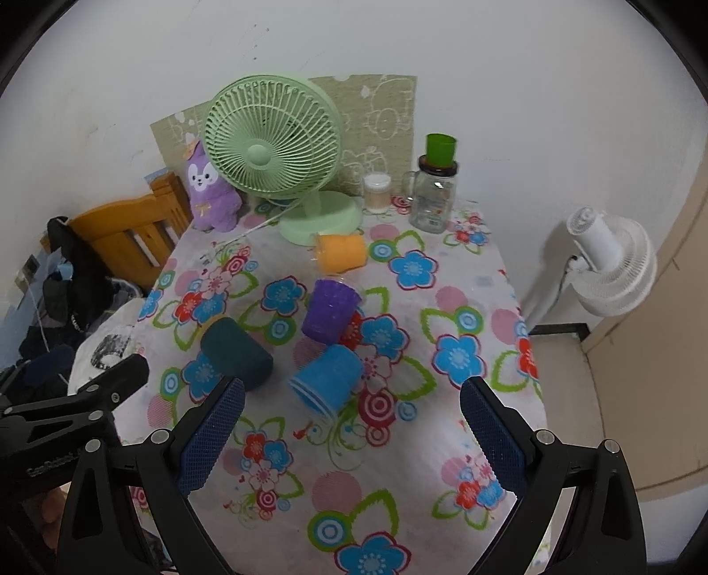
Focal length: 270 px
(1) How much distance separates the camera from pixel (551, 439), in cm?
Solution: approximately 6.0 centimeters
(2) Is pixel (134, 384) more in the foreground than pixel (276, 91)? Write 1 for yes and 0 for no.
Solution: 1
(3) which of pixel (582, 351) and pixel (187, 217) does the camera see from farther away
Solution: pixel (582, 351)
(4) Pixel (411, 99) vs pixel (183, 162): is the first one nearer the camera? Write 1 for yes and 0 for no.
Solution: 1
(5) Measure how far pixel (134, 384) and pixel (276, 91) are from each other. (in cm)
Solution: approximately 33.7 centimeters
